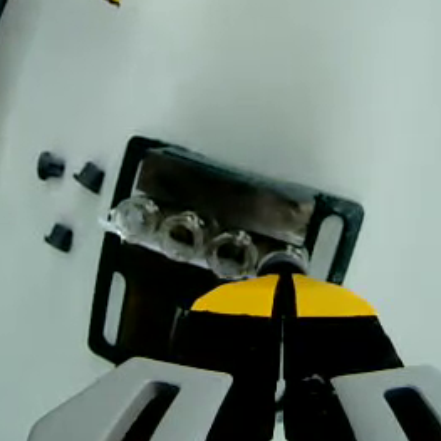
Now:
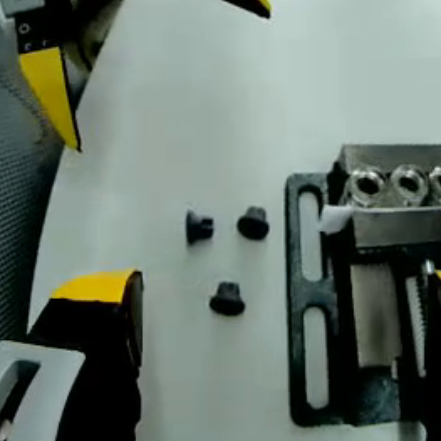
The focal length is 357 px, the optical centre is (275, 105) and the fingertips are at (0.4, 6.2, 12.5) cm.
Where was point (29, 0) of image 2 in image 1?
out of view
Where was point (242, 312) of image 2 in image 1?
[69, 252]
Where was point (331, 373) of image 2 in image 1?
[121, 326]
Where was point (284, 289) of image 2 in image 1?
[101, 244]
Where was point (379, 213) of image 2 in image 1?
[141, 246]
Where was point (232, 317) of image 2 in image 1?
[62, 253]
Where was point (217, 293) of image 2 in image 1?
[51, 233]
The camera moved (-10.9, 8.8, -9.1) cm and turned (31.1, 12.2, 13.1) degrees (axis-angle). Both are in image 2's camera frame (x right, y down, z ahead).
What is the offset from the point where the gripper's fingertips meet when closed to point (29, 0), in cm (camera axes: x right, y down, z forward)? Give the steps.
Same point in image 1: out of view, so can't triangulate
Depth by eye ~ 13.3 cm
Right of the camera ~ -11.5 cm
Down from the camera ~ -4.9 cm
Offset = (right, down, depth) - fingertips = (-11.5, -4.9, 13.3) - (0.4, 6.2, 12.5) = (-11.9, -11.1, 0.8) cm
Between the fingers? no
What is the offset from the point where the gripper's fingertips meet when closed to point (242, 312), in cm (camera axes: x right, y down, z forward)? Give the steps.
Same point in image 1: (69, 252)
Lens distortion: too large to triangulate
Depth by eye ~ 16.9 cm
Right of the camera ~ -1.8 cm
Down from the camera ~ 11.2 cm
Offset = (right, down, depth) - fingertips = (-1.8, 11.2, 16.9) - (0.4, 6.2, 12.5) = (-2.2, 5.0, 4.4) cm
Between the fingers? no
